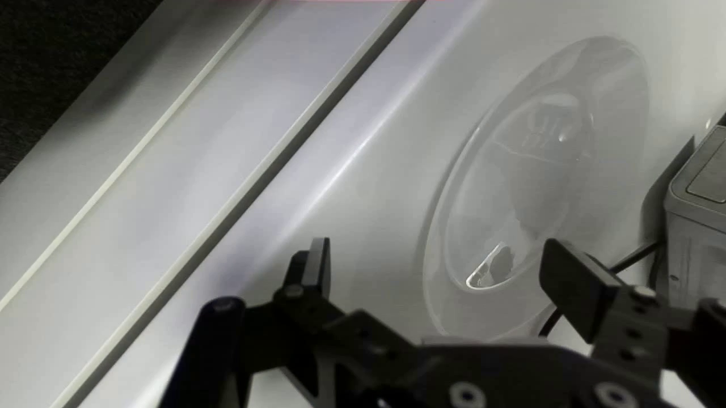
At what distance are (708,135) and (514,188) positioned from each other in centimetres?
26.6

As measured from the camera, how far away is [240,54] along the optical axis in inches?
12.37

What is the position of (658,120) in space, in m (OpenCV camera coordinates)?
(0.228, -0.063, 0.293)

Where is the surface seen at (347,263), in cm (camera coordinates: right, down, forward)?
(-0.4, 2.7, 17.6)

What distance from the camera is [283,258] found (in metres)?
0.16

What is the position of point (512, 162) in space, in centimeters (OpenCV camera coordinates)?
(8.5, -2.3, 21.2)

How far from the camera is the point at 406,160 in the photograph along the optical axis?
170 millimetres

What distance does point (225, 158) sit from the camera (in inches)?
9.00

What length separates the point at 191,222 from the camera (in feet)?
0.69

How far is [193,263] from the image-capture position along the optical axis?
7.74 inches

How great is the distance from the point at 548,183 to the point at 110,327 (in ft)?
0.86

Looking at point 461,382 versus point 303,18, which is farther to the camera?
point 303,18

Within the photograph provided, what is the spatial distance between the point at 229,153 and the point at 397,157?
112 millimetres

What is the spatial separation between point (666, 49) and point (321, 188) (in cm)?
25.6

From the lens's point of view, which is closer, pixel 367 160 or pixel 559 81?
pixel 367 160

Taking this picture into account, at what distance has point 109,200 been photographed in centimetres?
30.9

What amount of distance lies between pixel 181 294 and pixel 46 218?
0.32 meters

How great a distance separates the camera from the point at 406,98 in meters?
0.16

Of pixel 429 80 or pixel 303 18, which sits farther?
pixel 303 18

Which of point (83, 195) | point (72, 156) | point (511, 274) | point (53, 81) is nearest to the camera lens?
point (511, 274)

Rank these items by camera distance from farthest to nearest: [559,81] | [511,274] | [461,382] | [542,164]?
[511,274], [542,164], [559,81], [461,382]

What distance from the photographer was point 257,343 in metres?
0.11

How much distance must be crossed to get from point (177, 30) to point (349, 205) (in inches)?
18.56
